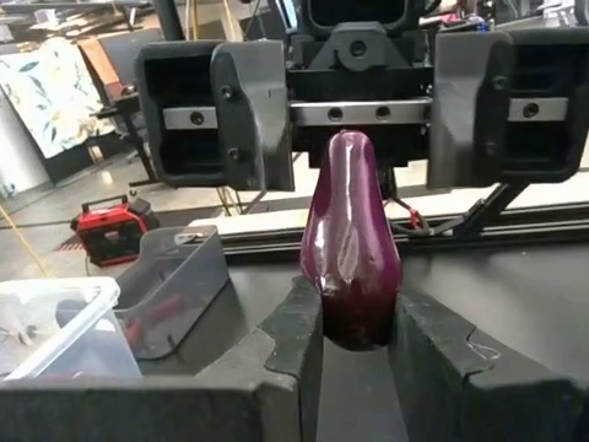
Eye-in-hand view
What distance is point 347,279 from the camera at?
3.6 inches
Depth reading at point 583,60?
5.8 inches
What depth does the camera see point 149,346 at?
18.4 inches
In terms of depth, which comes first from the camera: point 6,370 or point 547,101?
point 547,101
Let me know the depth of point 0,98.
183.9 inches
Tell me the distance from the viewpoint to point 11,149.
189.8 inches
